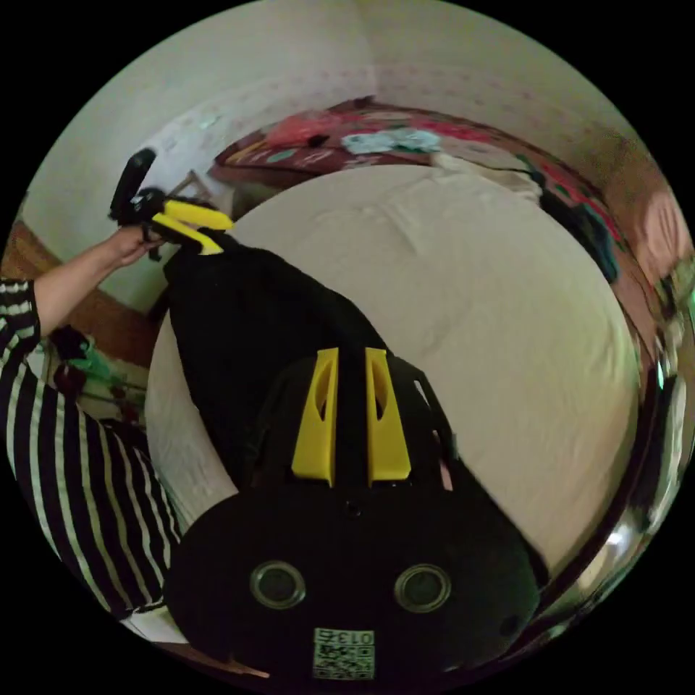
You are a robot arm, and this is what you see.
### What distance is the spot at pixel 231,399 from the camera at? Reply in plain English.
The estimated depth of the spot at pixel 231,399 from the camera is 0.283 m.

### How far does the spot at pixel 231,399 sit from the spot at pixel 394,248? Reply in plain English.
A straight line from the spot at pixel 394,248 to the spot at pixel 231,399 would be 0.385 m long.

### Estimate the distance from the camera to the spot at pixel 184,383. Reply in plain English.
The z-distance from the camera to the spot at pixel 184,383 is 0.323 m.

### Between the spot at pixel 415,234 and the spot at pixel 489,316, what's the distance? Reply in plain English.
A straight line from the spot at pixel 415,234 to the spot at pixel 489,316 would be 0.210 m long.

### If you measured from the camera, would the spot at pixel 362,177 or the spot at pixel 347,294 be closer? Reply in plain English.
The spot at pixel 362,177 and the spot at pixel 347,294 differ in depth, and the closer of them is the spot at pixel 347,294.

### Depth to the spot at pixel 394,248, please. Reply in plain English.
The estimated depth of the spot at pixel 394,248 from the camera is 0.344 m.

